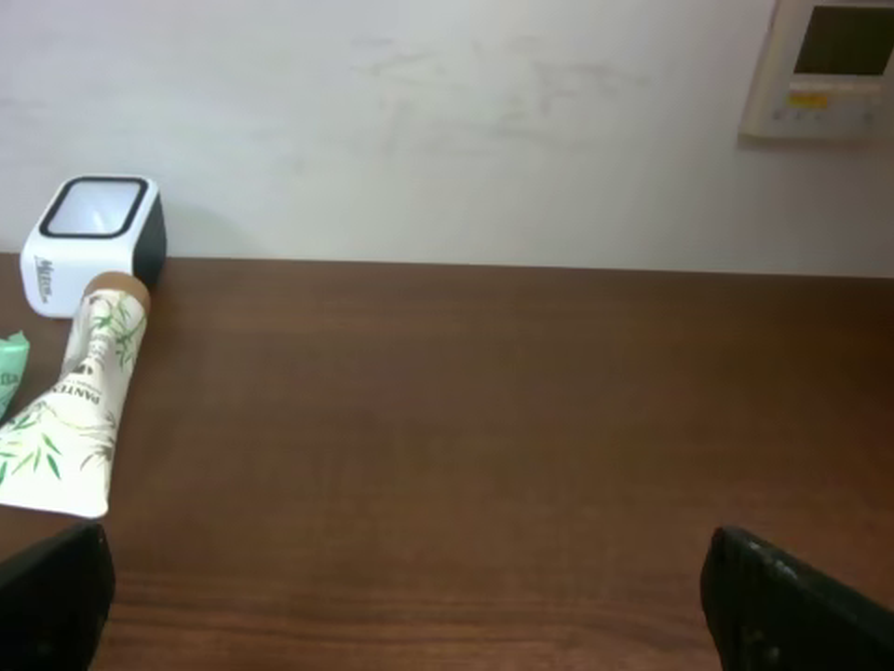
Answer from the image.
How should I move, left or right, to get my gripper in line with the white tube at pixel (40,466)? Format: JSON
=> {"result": "left"}
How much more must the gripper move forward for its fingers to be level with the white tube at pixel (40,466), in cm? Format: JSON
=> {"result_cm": 18.0}
